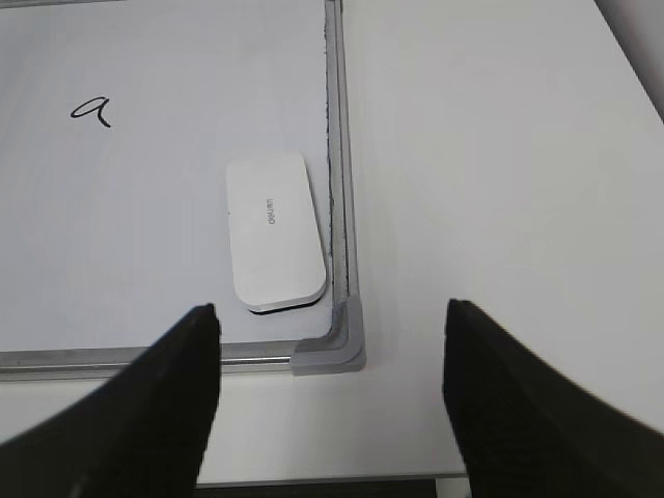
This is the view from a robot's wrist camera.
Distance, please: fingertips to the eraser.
approx. 25.5 cm

